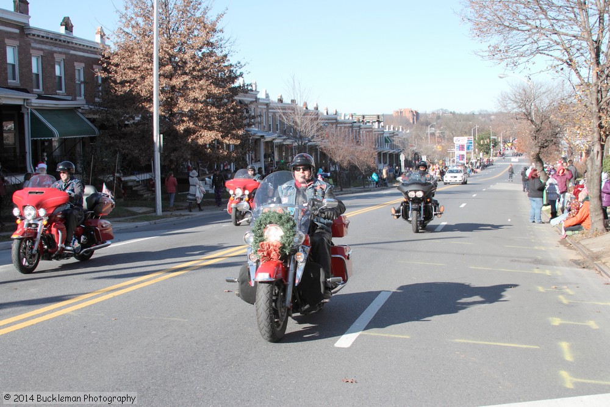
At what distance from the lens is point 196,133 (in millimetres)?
28734

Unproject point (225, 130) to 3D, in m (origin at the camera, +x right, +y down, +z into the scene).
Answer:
(-3.93, -3.59, 29.52)

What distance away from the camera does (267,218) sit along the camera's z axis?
5891mm

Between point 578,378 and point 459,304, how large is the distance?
108 inches

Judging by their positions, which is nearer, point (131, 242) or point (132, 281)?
point (132, 281)

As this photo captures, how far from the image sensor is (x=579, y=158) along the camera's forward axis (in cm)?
4447

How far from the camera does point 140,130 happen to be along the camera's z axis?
1128 inches

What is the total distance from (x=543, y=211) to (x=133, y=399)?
23.1m

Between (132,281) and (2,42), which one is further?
(2,42)

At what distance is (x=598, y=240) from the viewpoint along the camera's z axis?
13.9 metres

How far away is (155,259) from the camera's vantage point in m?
11.5

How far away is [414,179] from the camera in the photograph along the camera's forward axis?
1619cm

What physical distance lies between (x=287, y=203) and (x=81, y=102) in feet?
84.9

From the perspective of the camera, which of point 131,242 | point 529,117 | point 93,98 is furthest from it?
point 529,117

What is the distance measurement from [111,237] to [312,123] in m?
42.0

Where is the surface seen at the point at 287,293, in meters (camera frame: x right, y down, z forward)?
(-0.18, 0.90, 5.92)

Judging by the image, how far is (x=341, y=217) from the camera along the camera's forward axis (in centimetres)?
749

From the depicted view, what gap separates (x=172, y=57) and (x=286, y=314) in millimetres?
25063

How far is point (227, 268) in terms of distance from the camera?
10352mm

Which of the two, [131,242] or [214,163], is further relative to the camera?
[214,163]

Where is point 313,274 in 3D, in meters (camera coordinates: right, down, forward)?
(0.09, 0.74, 6.23)

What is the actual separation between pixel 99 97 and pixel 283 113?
26.1 m

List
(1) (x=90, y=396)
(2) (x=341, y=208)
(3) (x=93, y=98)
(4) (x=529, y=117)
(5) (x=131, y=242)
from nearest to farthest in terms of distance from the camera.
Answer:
(1) (x=90, y=396), (2) (x=341, y=208), (5) (x=131, y=242), (3) (x=93, y=98), (4) (x=529, y=117)
